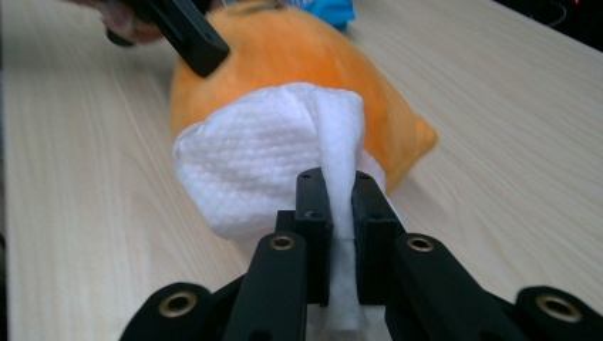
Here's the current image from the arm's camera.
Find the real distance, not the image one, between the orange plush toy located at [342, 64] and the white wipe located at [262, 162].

About 5.7 centimetres.

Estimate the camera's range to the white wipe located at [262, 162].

About 9.3 centimetres.

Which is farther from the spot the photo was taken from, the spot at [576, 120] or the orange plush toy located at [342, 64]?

The spot at [576, 120].

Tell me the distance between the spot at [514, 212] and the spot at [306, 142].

About 19.1 centimetres.

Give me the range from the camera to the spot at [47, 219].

About 18.1 centimetres.

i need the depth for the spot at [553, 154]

About 25.3 centimetres.

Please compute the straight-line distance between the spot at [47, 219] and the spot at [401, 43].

About 36.2 centimetres.

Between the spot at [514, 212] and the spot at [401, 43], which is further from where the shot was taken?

The spot at [401, 43].

